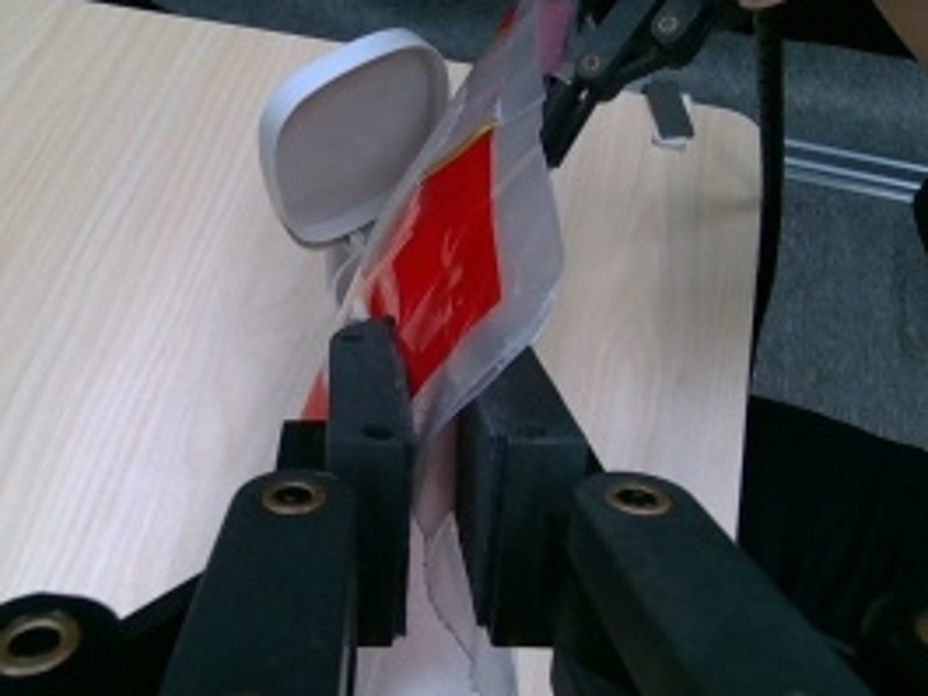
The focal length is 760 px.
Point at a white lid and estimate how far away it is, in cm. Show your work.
Location: (351, 113)
Edge pixels: (280, 220), (405, 33)
Apparent size = √((405 − 280)² + (220 − 33)²) = 225 px
Real size ≈ 7.7 cm
Depth = focal length × real size ÷ apparent size = 760 × 7.7 ÷ 225 = 26.0 cm
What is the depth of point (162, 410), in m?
0.392
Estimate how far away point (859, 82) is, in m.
1.290
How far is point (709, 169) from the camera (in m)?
0.450
